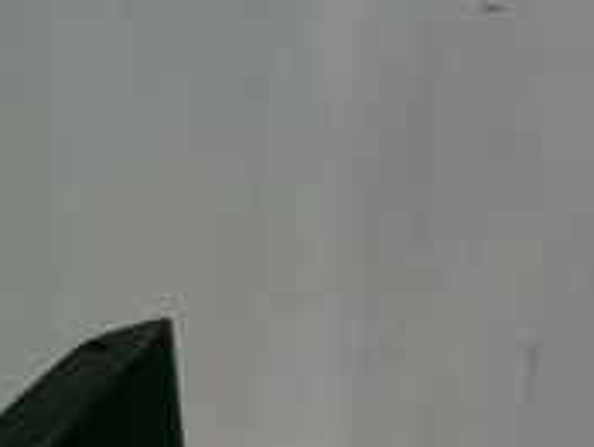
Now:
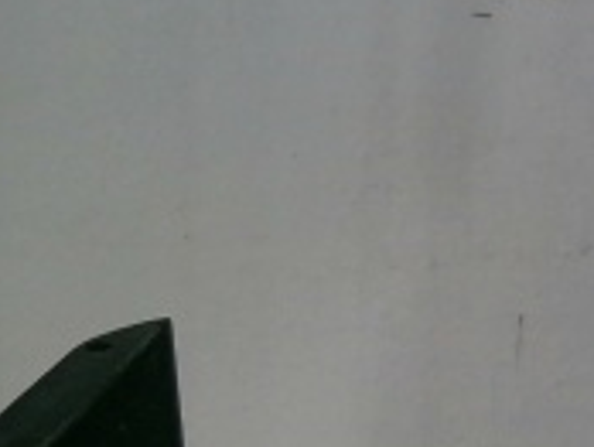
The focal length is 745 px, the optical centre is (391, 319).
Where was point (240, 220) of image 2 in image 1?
[221, 234]
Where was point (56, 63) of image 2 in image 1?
[19, 60]
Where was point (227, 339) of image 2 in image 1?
[205, 366]
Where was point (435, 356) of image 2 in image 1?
[436, 388]
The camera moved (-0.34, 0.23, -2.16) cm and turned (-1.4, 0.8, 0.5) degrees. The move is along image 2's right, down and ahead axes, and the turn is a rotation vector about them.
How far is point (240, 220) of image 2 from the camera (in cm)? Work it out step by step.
Same point in image 1: (221, 234)
Lens distortion: small
Corrected for the turn = (221, 234) rotated by (1.4, -0.8, -0.5) degrees = (209, 217)
Disparity in x = 209 - 240 = -31 px
Pixels from centre = 209 - 391 = -182 px
Depth = (focal length * move right - pixels from centre * move ahead) / disparity = (745 * (-0.34) - (-182) * (-2.16)) / (-31) = (-253.3 - 393.12) / (-31) = -646.42 / (-31) = 20.9 cm
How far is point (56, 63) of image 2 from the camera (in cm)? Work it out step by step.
Same point in image 1: (19, 60)
Lens distortion: small
Corrected for the turn = (19, 60) rotated by (1.4, -0.8, -0.5) degrees = (0, 41)
Disparity in x = 0 - 56 = -56 px
Pixels from centre = 0 - 391 = -391 px
Depth = (focal length * move right - pixels from centre * move ahead) / disparity = (745 * (-0.34) - (-391) * (-2.16)) / (-56) = (-253.3 - 844.56) / (-56) = -1097.86 / (-56) = 19.6 cm
